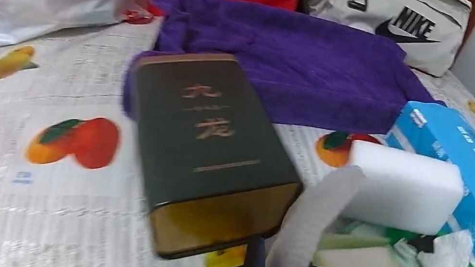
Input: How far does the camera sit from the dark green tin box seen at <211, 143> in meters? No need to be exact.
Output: About 0.15 m.
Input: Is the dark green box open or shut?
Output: Shut
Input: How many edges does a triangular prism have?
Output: Nine edges
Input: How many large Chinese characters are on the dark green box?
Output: Two
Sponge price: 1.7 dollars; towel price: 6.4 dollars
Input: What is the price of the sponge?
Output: The sponge costs 1.7 dollars.
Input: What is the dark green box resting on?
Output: The dark green box is resting on a pale tablecloth printed with fruit.
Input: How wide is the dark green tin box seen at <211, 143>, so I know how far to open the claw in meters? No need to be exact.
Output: About 0.07 m.
